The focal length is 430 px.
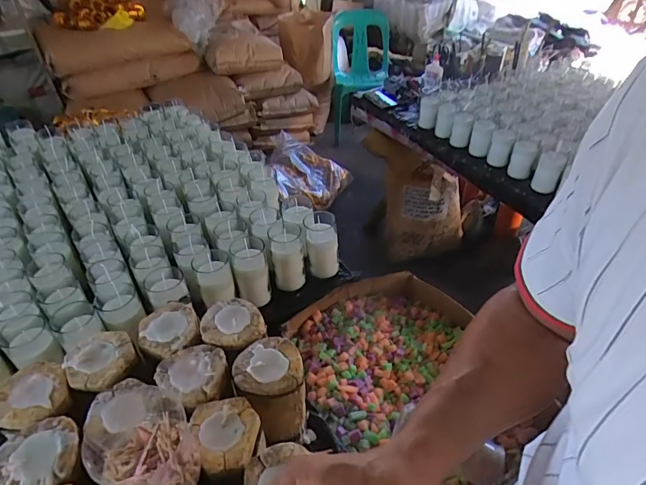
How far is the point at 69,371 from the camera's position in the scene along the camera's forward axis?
583 mm

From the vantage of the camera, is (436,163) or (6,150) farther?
(436,163)

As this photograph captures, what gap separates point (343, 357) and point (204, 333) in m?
0.316

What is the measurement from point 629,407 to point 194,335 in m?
0.532

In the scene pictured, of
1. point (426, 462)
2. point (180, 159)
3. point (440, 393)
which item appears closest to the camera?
point (426, 462)

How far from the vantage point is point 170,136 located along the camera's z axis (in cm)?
115.3

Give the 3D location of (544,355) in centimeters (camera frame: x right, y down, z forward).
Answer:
(20.3, 10.3, 39.6)

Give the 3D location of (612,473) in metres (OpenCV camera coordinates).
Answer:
(0.148, 0.118, 0.221)

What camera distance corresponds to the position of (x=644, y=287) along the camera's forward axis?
0.215 meters

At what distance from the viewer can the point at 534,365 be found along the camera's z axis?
388 millimetres

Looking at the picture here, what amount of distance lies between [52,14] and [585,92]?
2273 millimetres

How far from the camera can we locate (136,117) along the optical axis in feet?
4.039

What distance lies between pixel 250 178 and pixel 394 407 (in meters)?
0.574

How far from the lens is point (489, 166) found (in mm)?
1343

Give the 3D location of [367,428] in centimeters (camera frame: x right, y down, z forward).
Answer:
(7.5, 31.5, 73.4)

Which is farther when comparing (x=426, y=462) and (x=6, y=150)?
(x=6, y=150)

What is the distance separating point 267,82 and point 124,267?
82.39 inches

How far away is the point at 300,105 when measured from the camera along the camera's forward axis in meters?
2.813

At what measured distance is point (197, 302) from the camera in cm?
84.5

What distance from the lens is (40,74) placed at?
6.579ft

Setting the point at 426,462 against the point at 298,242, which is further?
the point at 298,242

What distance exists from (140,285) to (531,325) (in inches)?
24.51

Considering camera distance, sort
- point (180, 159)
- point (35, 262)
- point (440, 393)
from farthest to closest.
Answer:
point (180, 159) > point (35, 262) > point (440, 393)
